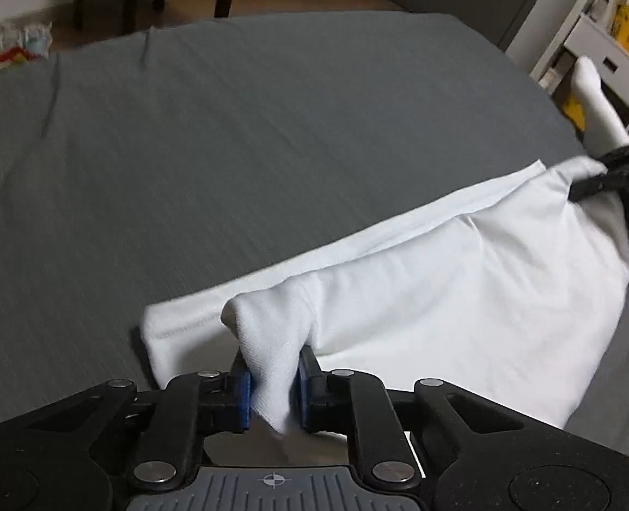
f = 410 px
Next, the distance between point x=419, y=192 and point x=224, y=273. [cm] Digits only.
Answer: 23.1
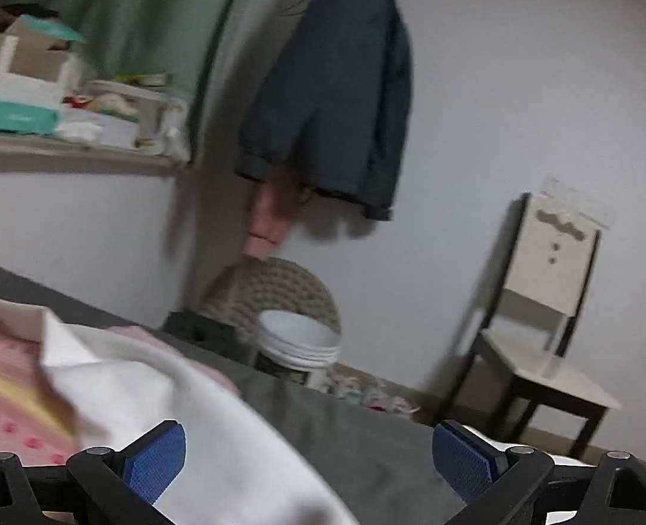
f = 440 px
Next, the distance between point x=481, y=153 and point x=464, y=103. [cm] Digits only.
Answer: 19.0
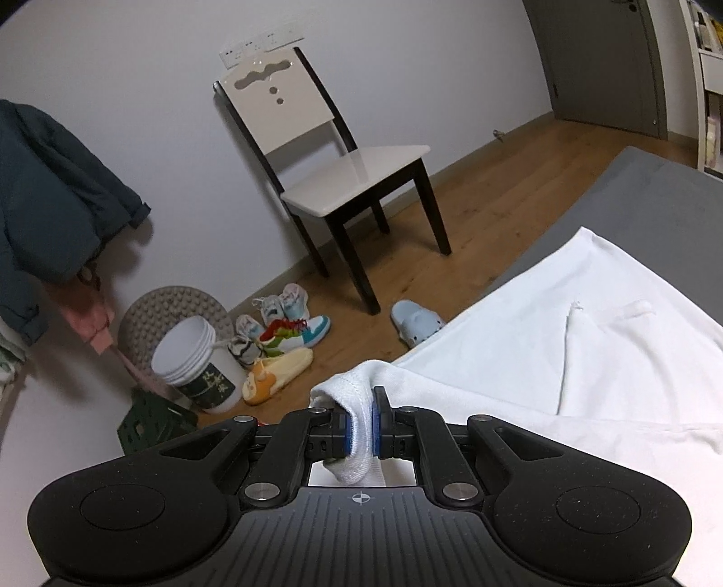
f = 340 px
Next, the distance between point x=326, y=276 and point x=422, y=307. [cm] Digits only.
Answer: 52.0
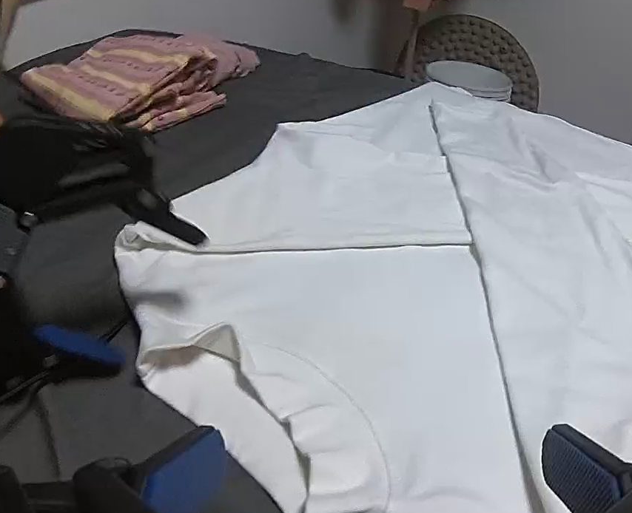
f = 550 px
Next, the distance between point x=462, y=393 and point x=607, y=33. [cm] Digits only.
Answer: 163.0
